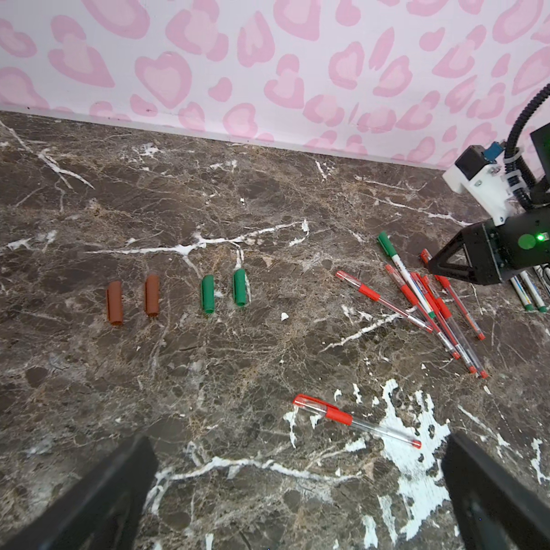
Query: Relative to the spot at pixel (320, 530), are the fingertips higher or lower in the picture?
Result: higher
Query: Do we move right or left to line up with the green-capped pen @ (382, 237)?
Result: right
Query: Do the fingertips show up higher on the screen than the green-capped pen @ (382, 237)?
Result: no
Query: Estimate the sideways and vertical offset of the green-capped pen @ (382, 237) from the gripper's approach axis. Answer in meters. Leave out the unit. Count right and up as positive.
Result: 0.140, -0.080
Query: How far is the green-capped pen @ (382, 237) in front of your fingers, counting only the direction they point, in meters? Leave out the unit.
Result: 0.391
